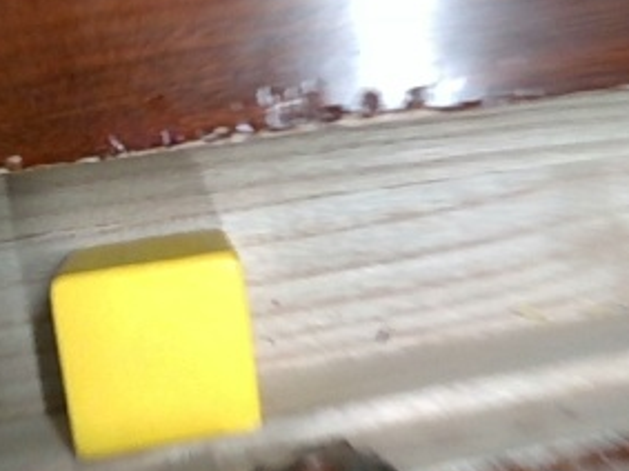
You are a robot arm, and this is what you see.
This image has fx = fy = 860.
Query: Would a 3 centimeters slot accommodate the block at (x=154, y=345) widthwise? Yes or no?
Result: No
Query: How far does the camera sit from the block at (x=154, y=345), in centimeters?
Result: 23.4 centimeters, roughly.
